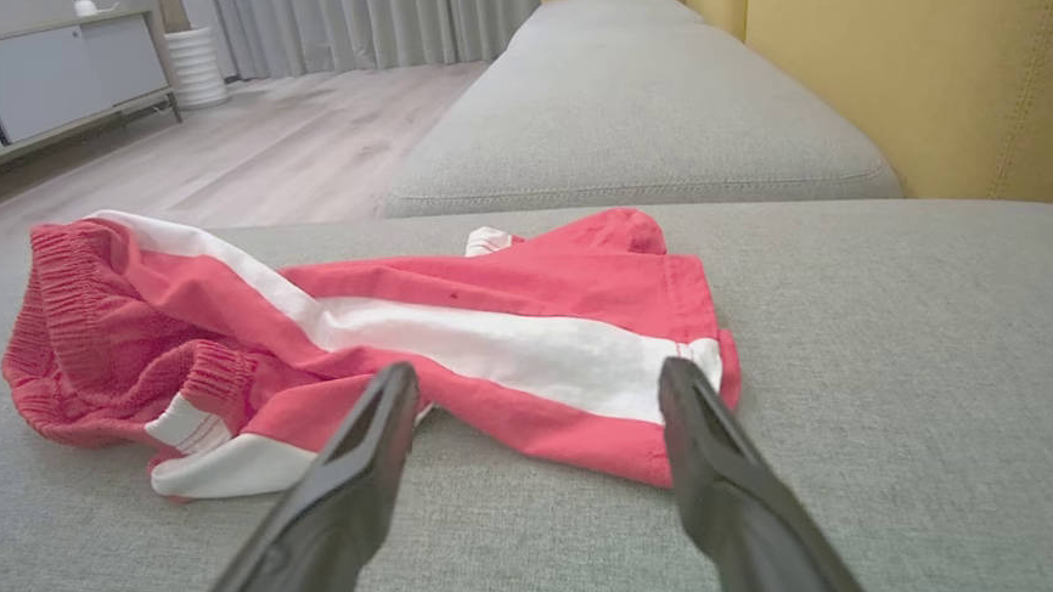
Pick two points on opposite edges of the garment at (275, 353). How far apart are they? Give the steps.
Physical size ≈ 30.8 cm
Endpoints: (5, 355), (733, 351)
Size in pixels = √((733 - 5)² + (355 - 351)²) = 728 px
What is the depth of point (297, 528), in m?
0.07
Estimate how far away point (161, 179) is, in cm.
201.7
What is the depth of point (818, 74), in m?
0.88
